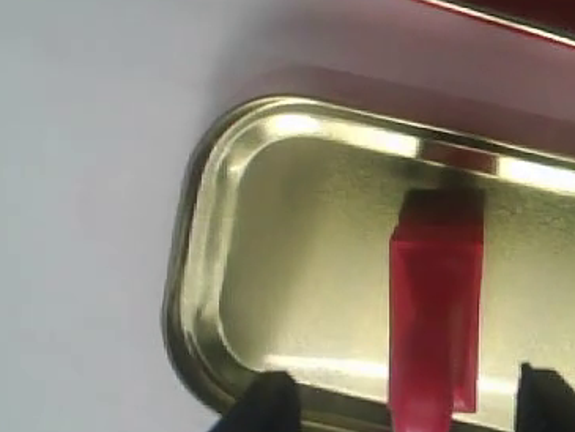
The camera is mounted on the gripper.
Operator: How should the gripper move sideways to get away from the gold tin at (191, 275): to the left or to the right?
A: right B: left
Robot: A
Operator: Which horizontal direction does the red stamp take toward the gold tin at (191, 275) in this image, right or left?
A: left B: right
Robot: A
